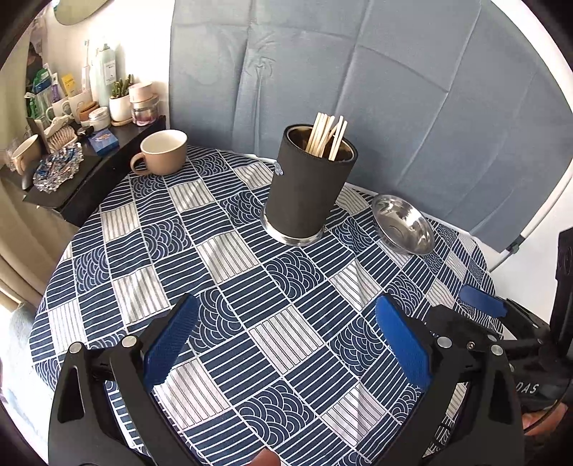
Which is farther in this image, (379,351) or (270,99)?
(270,99)

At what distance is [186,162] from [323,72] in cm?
34.1

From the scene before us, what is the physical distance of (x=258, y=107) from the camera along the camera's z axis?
39.8cm

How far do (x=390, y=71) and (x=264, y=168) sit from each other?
0.34 m

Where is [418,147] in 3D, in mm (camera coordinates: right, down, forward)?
(287, -185, 385)

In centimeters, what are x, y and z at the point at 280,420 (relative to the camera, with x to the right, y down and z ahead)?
(-0.5, 22.2, 19.2)

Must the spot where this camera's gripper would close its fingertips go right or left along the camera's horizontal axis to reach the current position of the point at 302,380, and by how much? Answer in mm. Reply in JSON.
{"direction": "right", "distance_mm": 21}

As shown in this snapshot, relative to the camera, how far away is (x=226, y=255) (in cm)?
32.2

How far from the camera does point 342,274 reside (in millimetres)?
347

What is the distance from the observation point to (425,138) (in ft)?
1.20

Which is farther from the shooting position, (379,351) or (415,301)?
(415,301)

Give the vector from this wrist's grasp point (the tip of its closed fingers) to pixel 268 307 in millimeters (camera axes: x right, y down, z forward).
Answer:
(-22, 65, 156)

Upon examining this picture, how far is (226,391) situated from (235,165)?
0.43 meters

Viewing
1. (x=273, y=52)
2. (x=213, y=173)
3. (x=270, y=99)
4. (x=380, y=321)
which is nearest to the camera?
(x=380, y=321)

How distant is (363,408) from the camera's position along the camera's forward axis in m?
0.21

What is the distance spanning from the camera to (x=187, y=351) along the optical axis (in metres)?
0.22

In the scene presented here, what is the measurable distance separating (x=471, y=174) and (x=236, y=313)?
59.0 centimetres

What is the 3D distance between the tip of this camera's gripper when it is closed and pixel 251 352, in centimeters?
16.4

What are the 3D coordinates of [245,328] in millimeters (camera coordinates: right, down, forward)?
(-51, 121, 261)

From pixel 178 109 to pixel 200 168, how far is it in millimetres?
168

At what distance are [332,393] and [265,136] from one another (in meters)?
0.49

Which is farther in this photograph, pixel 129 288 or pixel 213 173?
pixel 213 173

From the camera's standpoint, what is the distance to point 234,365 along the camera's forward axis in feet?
0.74

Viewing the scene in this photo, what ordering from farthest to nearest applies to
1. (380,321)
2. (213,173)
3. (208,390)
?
(213,173) > (208,390) > (380,321)

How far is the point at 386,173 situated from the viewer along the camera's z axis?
0.46 meters

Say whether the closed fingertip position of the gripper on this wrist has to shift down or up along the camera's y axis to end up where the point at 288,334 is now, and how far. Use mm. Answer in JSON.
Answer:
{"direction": "down", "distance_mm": 97}

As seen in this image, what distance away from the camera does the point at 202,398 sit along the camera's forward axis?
0.19m
